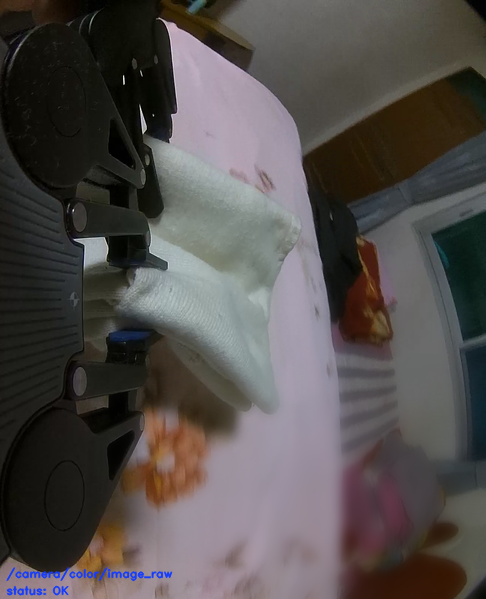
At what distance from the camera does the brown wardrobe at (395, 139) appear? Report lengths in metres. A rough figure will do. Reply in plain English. The depth is 1.7 m.
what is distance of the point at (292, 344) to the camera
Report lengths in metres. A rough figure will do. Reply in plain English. About 0.4 m from the camera.
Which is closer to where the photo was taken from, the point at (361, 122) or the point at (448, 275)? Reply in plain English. Going with the point at (448, 275).
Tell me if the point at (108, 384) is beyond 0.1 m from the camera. No.
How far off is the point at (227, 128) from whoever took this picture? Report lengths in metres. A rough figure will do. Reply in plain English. It's about 0.5 m away.
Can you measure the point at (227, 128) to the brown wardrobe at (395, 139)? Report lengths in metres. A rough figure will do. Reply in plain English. Roughly 2.1 m in a straight line.
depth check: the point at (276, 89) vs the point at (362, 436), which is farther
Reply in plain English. The point at (276, 89).
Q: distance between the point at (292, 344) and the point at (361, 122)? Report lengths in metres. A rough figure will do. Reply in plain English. Around 2.6 m.
